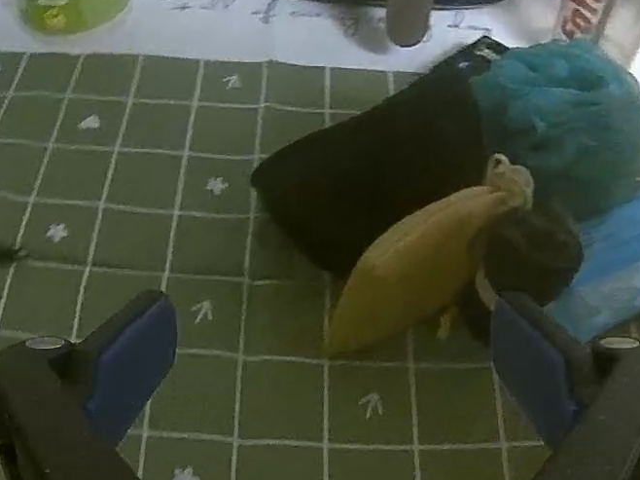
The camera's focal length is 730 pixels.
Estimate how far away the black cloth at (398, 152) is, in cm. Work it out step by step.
True span ≈ 12.0 cm
Opposite edges: (284, 230), (475, 101)
Apparent span = √((475 − 284)² + (230 − 101)²) = 230 px
Depth = focal length × true span / apparent span = 730 × 12.0 / 230 = 38.1 cm
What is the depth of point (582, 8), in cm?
49.7
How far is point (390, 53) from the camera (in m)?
0.545
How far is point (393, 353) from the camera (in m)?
0.377
